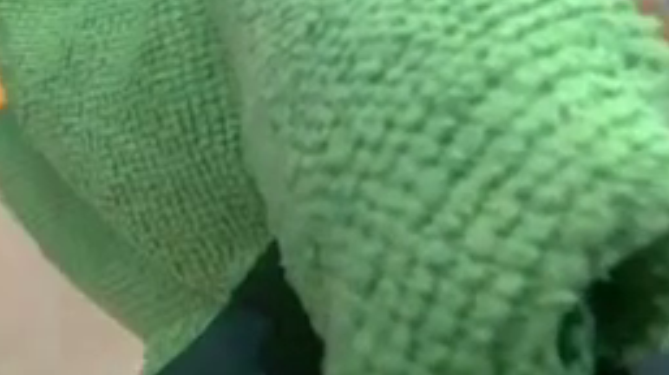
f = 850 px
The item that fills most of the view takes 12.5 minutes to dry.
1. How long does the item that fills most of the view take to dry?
12.5 minutes
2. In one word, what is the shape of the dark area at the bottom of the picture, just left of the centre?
Triangular
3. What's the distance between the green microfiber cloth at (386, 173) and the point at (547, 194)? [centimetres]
approx. 1.4 cm
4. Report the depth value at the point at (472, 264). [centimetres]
approx. 6.4 cm
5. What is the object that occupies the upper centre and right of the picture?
It is a textured cloth.
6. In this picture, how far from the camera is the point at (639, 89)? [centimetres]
approx. 7.2 cm
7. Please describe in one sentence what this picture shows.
The picture shows a close, slightly blurred view of a folded green cloth with a bumpy texture, with a dark area beneath it and a pale surface at the lower left.
